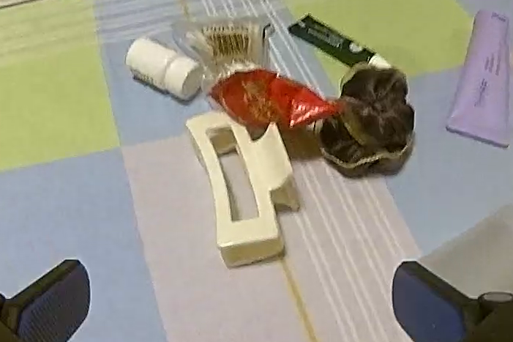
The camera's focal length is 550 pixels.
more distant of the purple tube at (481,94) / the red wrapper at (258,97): The purple tube.
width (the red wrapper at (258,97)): 1.0 inches.
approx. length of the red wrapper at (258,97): 2.7 inches.
